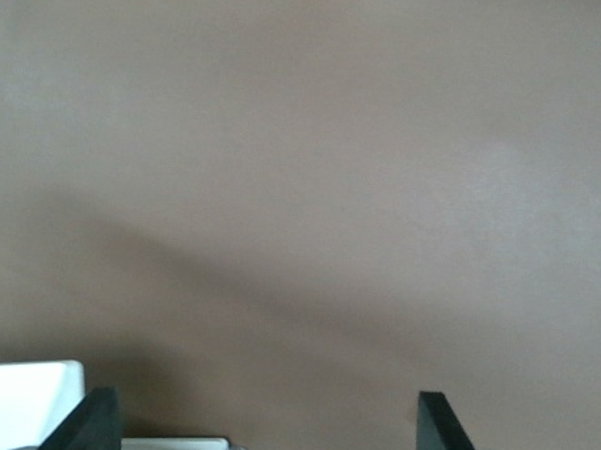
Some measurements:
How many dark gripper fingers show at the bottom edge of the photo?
There are two dark gripper fingers.
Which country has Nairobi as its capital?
Kenya.
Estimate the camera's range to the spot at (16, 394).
I'd say 30.8 cm.
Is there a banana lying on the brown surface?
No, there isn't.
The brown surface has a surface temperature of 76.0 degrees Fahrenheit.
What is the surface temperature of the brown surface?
It is 76.0 degrees Fahrenheit.
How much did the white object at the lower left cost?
I can't tell its price from the photo.
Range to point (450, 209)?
I'd estimate 45.4 cm.
